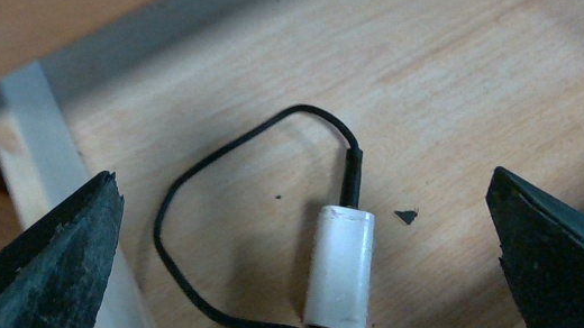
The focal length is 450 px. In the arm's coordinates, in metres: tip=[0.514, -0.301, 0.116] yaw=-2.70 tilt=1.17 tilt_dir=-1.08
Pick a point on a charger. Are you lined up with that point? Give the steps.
Charger: at (339, 266)
Where the gripper would land if it went straight down: (298, 314)
Gap right in the image ≈ 0.017 m
Gap up in the image ≈ 0.011 m
Image right, in the arm's axes = (cos(yaw), sin(yaw)) = (cos(-2.70), sin(-2.70)) = (-0.904, -0.427)
Image up, in the arm's axes = (-sin(yaw), cos(yaw)) = (0.427, -0.904)
Move = gap right × image right + gap up × image up = 0.017 × (-0.904, -0.427) + 0.011 × (0.427, -0.904) = (-0.011, -0.017) m
Goal = tip + move = (0.514, -0.301) + (-0.011, -0.017) = (0.503, -0.318) m
Length of the move = √((-0.011)² + (-0.017)²) = 0.02025 m
Lined up (within 0.02 m)? 0.02025 ≥ 0.02, so no
